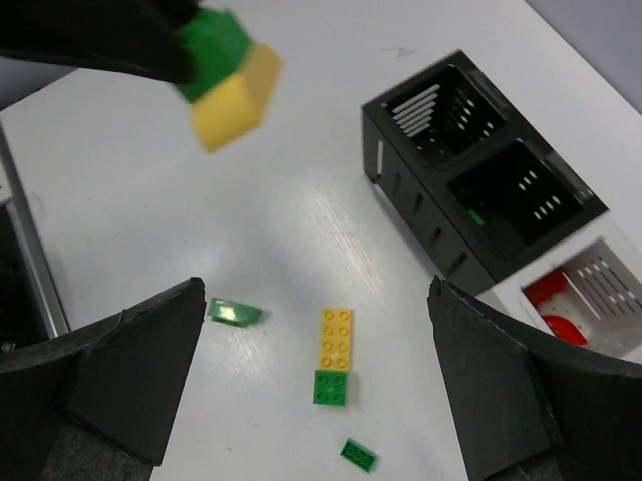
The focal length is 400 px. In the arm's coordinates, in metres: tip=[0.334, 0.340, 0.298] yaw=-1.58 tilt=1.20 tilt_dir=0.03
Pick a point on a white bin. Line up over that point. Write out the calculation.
White bin: at (612, 263)
Where the gripper would land: (353, 339)
Gap right in the image ≈ 0.205 m
Gap up in the image ≈ 0.046 m
Image right, in the arm's axes = (cos(yaw), sin(yaw)) = (cos(-1.58), sin(-1.58)) = (-0.009, -1.000)
Image up, in the arm's axes = (-sin(yaw), cos(yaw)) = (1.000, -0.009)
Move = gap right · image right + gap up · image up = 0.205 · (-0.009, -1.000) + 0.046 · (1.000, -0.009) = (0.044, -0.205) m
Target = tip + move = (0.334, 0.340) + (0.044, -0.205) = (0.378, 0.135) m
Length of the move = √(0.044² + (-0.205)²) = 0.210 m
Lined up before moving (within 0.02 m)? 0.210 ≥ 0.02, so no
